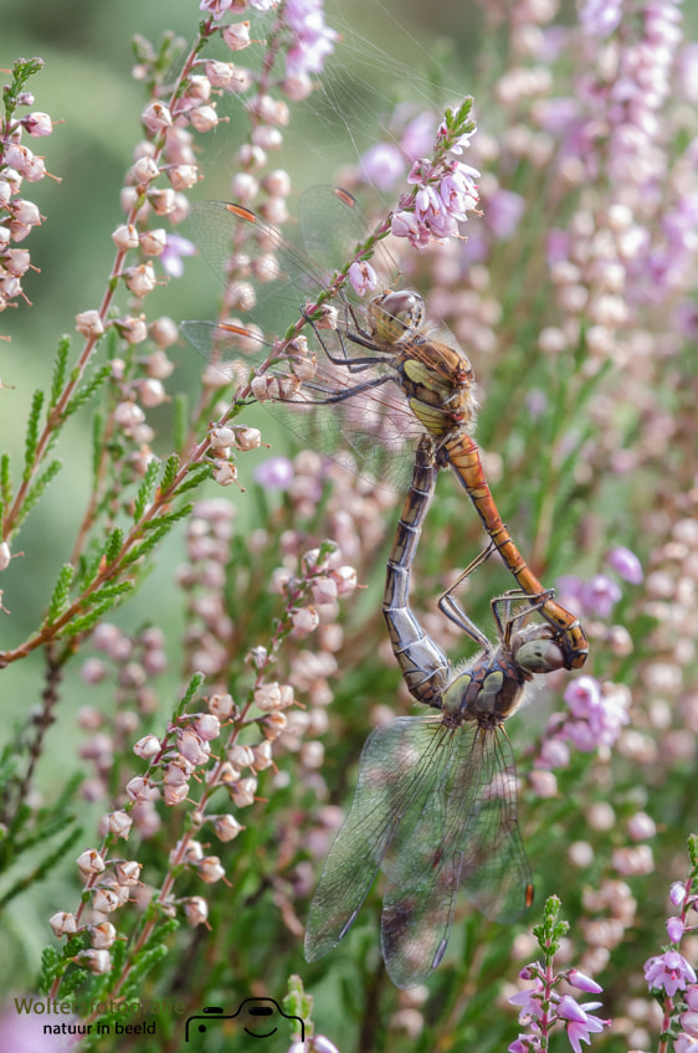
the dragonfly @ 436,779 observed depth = 16.4 cm
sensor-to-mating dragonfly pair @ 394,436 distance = 16.3 cm
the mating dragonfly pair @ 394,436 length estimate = 8.2 cm
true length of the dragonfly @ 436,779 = 5.6 cm
